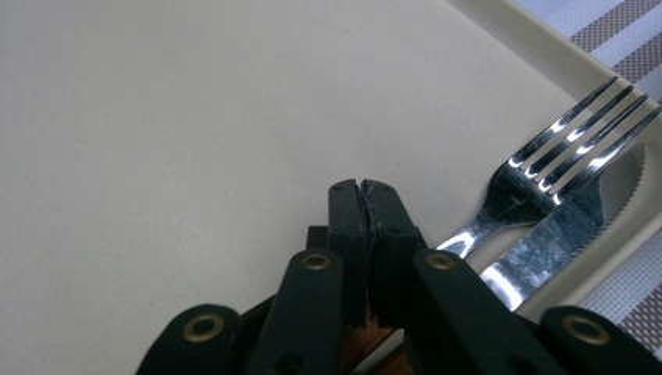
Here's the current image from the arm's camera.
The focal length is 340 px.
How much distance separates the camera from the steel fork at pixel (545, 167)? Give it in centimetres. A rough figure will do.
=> Approx. 13 centimetres.
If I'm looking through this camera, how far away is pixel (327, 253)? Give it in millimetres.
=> Approx. 72 millimetres.
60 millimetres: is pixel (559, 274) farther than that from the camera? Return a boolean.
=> True
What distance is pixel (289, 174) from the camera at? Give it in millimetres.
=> Approx. 134 millimetres.
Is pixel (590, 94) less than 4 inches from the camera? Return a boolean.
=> False
